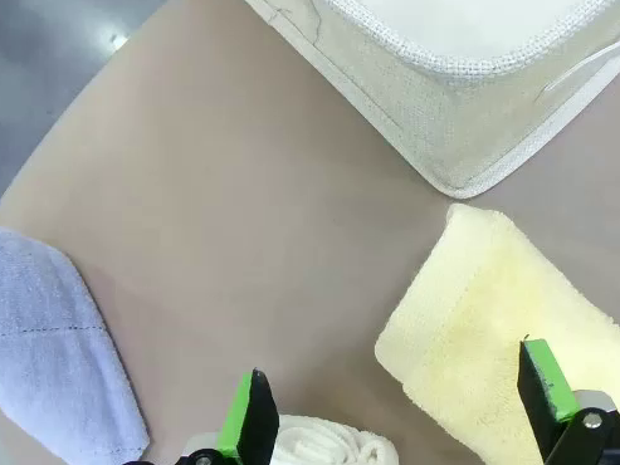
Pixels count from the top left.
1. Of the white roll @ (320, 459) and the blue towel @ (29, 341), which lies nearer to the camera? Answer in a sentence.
Weighing the white roll @ (320, 459) against the blue towel @ (29, 341) for camera distance, the nearer is the white roll.
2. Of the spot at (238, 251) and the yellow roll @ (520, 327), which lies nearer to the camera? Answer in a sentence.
Weighing the spot at (238, 251) against the yellow roll @ (520, 327) for camera distance, the nearer is the yellow roll @ (520, 327).
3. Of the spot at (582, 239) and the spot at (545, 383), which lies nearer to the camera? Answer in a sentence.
Weighing the spot at (582, 239) against the spot at (545, 383) for camera distance, the nearer is the spot at (545, 383).
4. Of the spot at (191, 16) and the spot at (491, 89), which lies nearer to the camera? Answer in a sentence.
Weighing the spot at (191, 16) against the spot at (491, 89) for camera distance, the nearer is the spot at (491, 89).
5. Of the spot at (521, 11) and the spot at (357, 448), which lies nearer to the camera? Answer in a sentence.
Weighing the spot at (521, 11) against the spot at (357, 448) for camera distance, the nearer is the spot at (357, 448).
